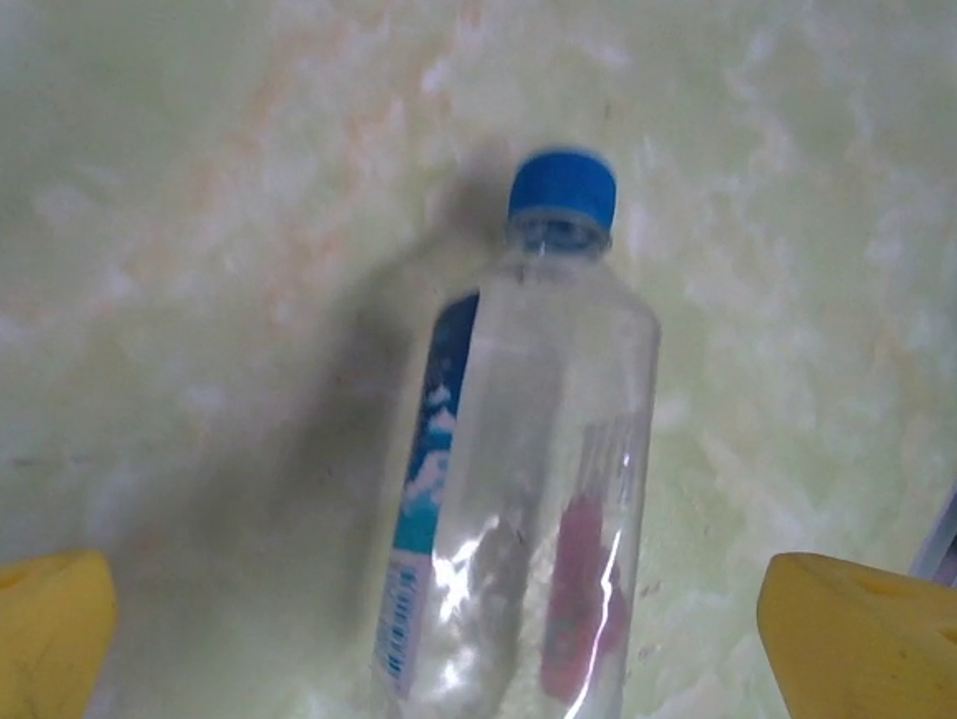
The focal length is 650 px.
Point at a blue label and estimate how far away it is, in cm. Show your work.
Pixel: (451, 342)
Edge pixels: (411, 552), (459, 300)
Apparent span = sqrt((459 - 411)**2 + (552 - 300)**2) = 257 px
Real span ~ 6.1 cm
Distance = focal length * real span / apparent span = 650 * 6.1 / 257 = 15.4 cm
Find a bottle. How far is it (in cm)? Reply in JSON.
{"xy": [517, 535], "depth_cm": 14.1}
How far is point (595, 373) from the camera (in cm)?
15.4
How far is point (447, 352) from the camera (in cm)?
15.8
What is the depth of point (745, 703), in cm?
20.2
